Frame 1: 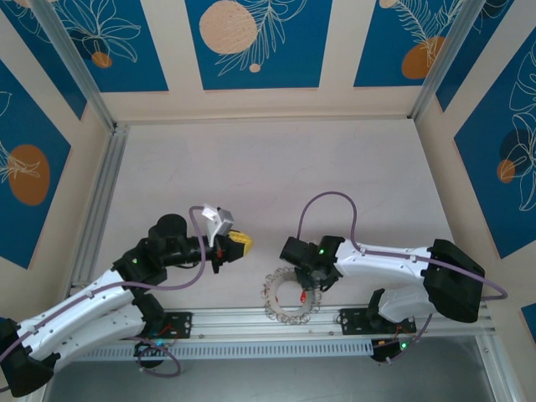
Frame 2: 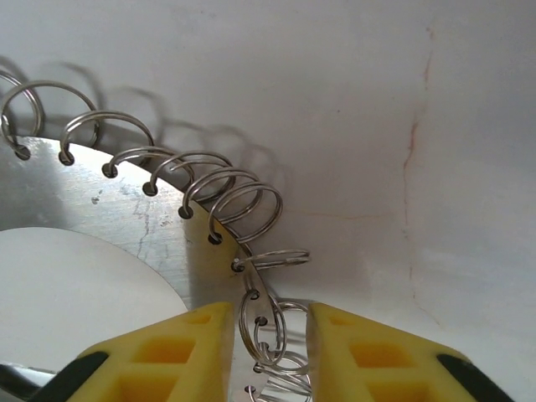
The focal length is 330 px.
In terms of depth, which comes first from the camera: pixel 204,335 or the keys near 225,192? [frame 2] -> pixel 204,335
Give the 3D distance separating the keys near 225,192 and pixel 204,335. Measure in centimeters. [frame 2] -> 4.1
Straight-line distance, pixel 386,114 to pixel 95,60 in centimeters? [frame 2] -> 8.0
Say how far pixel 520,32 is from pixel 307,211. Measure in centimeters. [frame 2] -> 7.2
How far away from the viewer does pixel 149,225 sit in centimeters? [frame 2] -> 9.6
